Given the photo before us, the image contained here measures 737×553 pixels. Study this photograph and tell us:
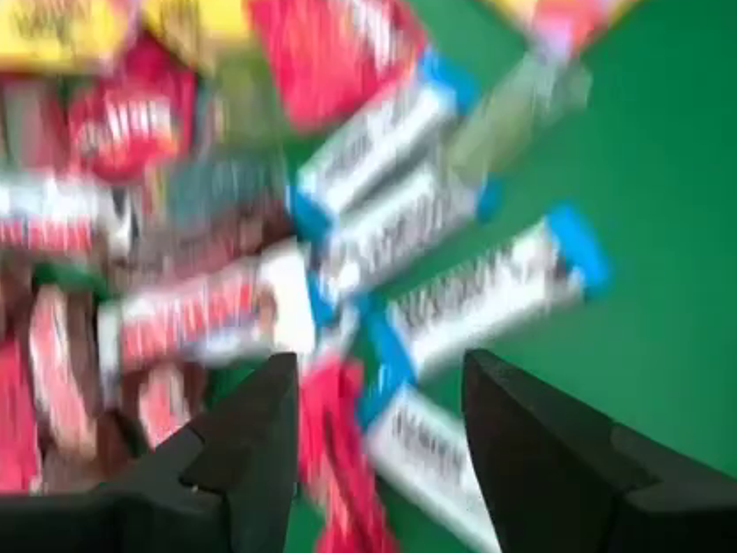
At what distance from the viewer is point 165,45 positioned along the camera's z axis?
0.29 metres

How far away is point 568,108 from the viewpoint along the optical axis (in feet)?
0.82

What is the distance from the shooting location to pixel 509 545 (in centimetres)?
8.8

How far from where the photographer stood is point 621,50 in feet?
0.83

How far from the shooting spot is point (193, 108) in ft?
0.90

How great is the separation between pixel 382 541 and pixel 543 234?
0.13 metres

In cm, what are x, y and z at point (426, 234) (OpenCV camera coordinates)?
(2.3, -1.7, 24.0)

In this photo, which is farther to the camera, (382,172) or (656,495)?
(382,172)

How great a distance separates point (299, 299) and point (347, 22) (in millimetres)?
134

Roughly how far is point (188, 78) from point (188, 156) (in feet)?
0.16

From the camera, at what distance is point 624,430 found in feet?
0.25

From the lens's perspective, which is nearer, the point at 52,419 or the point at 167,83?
the point at 52,419

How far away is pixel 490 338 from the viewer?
0.760 ft

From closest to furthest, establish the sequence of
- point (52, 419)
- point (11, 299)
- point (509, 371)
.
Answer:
point (509, 371)
point (52, 419)
point (11, 299)

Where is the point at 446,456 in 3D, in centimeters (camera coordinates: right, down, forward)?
(2.9, 6.7, 21.5)

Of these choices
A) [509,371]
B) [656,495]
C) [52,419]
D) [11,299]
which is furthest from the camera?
[11,299]

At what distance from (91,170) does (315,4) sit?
134mm

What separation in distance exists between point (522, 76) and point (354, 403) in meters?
0.16

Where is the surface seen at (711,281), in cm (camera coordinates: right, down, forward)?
(12.7, 0.2, 22.3)

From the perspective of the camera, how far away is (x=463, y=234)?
0.24 m

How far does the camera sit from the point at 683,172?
0.23 metres

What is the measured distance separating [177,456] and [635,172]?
225mm
